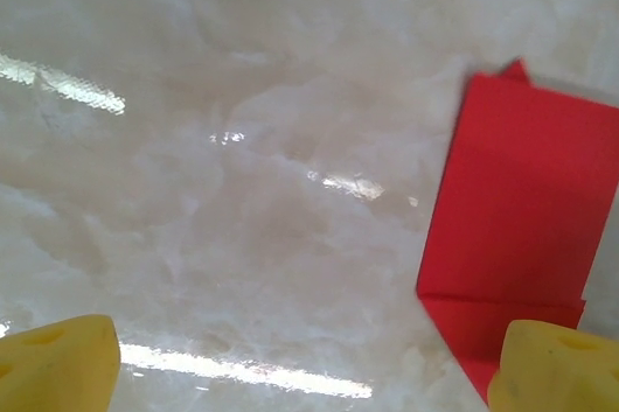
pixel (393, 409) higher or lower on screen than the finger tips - Lower.
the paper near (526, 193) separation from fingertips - 15 cm.
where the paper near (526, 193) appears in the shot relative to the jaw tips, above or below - Above.
